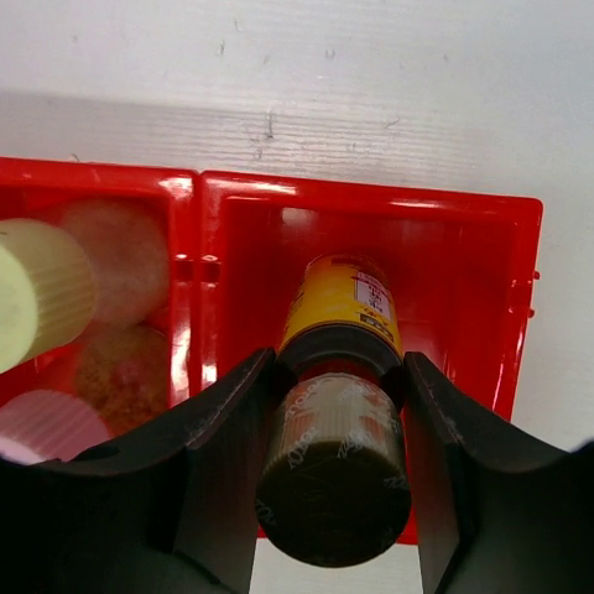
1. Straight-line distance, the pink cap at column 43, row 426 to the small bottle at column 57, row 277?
0.051 m.
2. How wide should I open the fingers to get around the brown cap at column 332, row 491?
0.027 m.
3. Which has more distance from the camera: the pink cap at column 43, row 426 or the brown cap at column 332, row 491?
The pink cap.
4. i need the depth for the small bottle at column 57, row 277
0.150 m.
